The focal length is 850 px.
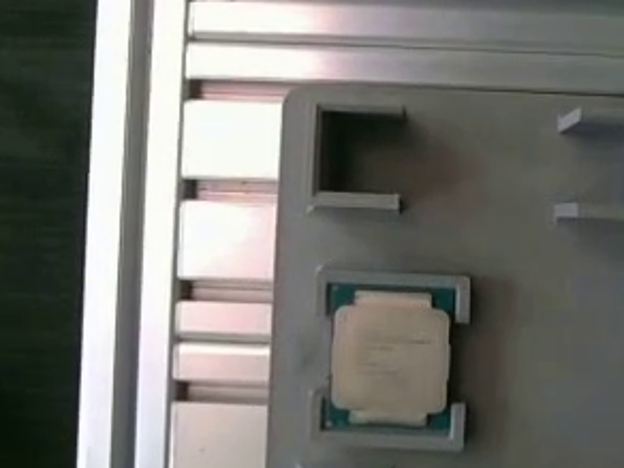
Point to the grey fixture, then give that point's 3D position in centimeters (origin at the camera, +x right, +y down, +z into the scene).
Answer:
(550, 195), at (9.2, -1.5, 32.1)

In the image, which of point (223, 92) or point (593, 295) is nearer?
point (593, 295)

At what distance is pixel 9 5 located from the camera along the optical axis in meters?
1.235

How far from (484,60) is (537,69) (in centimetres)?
2.1

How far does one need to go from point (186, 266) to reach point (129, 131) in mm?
58

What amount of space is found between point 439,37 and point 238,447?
0.592 feet

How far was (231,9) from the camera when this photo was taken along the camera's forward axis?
0.339 metres

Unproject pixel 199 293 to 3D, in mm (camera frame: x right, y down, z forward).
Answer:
(-44, 23, 347)

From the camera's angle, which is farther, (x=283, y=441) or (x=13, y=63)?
(x=13, y=63)

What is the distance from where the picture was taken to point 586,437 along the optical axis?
0.322 metres

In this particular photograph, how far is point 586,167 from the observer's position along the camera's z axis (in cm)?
31.9

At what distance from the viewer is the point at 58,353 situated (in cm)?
122.8

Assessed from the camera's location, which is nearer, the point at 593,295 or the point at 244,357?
the point at 593,295

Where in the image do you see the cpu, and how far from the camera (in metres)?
(390, 355), 0.314 metres

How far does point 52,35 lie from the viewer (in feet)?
4.028

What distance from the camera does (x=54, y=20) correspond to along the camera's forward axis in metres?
1.227

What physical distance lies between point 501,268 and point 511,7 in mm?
103

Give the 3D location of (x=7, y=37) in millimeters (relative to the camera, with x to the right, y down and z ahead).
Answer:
(-431, -281, 1236)

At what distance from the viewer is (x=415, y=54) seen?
33.1 cm
